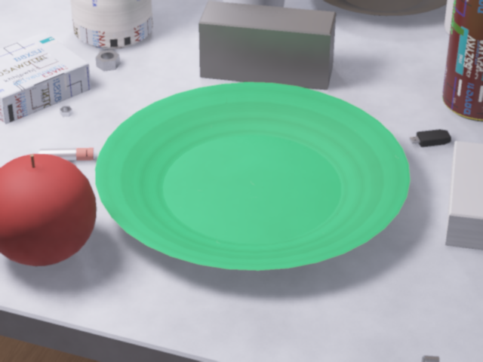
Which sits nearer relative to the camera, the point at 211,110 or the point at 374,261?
the point at 374,261

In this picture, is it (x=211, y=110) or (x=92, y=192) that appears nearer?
(x=92, y=192)

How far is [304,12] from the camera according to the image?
1051 millimetres

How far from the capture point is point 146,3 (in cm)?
110.2

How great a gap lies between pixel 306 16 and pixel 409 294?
0.309 m

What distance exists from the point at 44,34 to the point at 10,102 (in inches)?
4.00

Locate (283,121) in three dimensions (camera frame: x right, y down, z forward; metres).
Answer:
(0.035, -0.050, 1.001)

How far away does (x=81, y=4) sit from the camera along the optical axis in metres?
1.087

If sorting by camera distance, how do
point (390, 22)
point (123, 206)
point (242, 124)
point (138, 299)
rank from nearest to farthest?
point (138, 299), point (123, 206), point (242, 124), point (390, 22)

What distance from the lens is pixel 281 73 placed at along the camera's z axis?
3.456 ft

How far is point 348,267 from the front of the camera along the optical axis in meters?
0.867

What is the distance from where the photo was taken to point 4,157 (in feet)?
3.195

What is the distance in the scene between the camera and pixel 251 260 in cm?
84.6

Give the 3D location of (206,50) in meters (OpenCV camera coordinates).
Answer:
(-0.031, -0.116, 1.053)

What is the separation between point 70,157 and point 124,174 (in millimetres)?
59

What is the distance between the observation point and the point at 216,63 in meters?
1.059

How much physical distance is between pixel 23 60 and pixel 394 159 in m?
0.340
